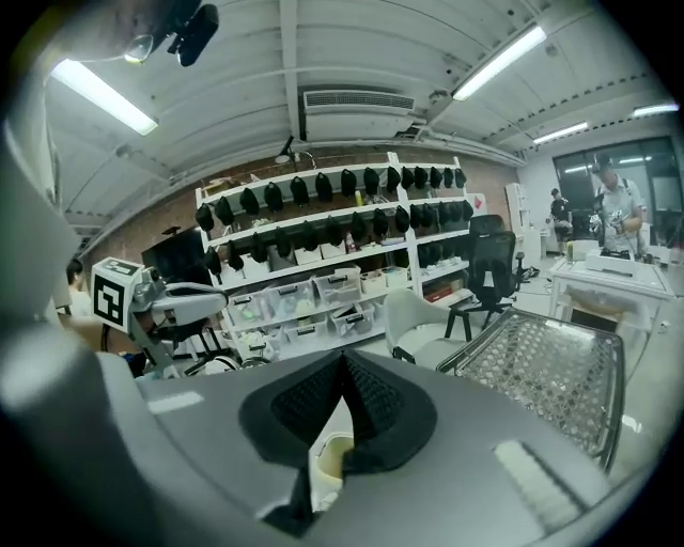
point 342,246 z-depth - 1.57 metres
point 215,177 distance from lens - 1.68 metres
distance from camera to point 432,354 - 0.79 metres
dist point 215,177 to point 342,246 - 2.06 metres
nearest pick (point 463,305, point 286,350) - point 286,350
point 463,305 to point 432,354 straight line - 1.58 metres
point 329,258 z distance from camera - 1.51 metres
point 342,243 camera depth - 1.57 metres
